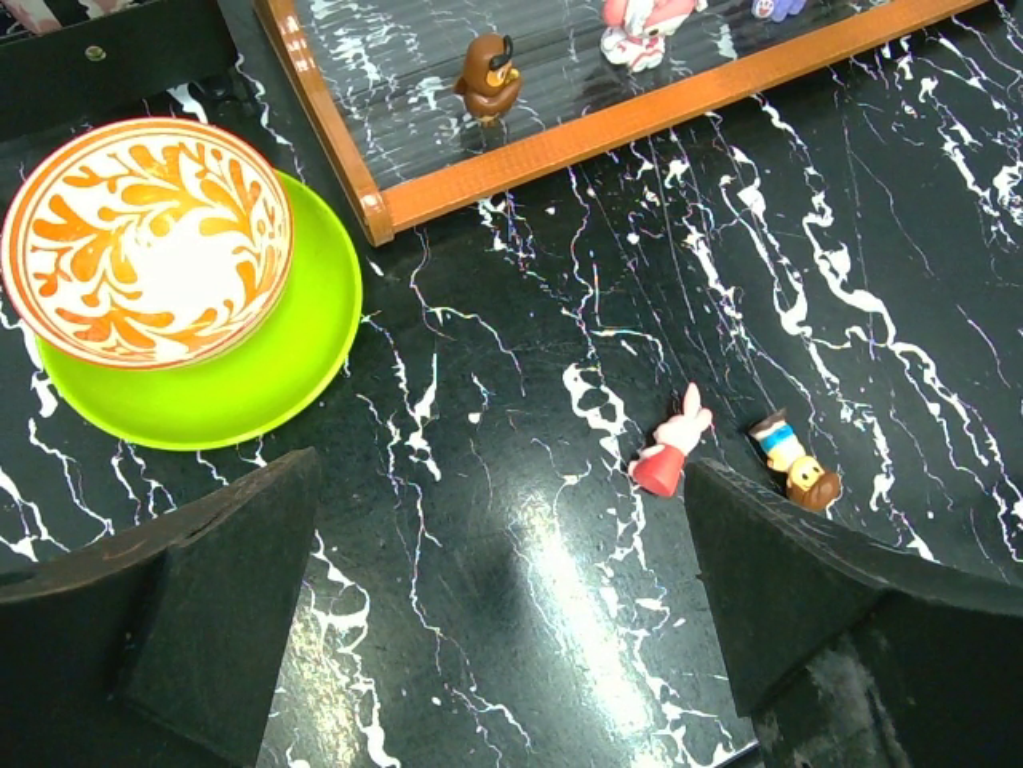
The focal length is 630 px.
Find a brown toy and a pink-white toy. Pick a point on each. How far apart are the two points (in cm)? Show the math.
Brown toy: pixel (488, 84), depth ≈ 30.3 cm
Pink-white toy: pixel (656, 472), depth ≈ 29.7 cm
Offset in the image plane ≈ 20.5 cm
Depth offset = 30.3 - 29.7 = 0.6 cm
Distance = √(offset in the image plane² + depth offset²) = √(20.5² + 0.6²) = 20.5 cm
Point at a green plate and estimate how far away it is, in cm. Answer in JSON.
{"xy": [221, 400], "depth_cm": 30.0}
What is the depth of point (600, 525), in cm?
30.9
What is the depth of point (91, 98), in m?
0.308
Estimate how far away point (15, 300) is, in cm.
24.3
